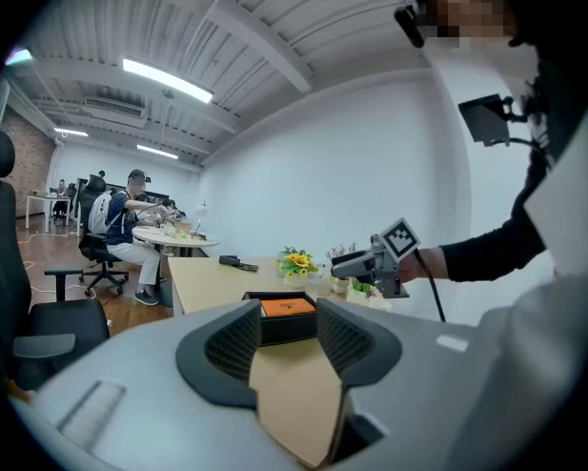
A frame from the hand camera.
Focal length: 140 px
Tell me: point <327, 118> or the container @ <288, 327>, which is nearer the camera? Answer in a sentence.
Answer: Comparing point <327, 118> and the container @ <288, 327>, the smaller distance from the camera belongs to the container @ <288, 327>.
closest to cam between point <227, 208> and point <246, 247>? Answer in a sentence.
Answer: Of point <227, 208> and point <246, 247>, the lower depth value goes to point <246, 247>.
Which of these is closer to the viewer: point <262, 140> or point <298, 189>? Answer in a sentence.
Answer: Measured from the camera, the closer of point <262, 140> and point <298, 189> is point <298, 189>.
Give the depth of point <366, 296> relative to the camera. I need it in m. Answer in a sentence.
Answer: In camera coordinates, point <366, 296> has a depth of 0.57m.
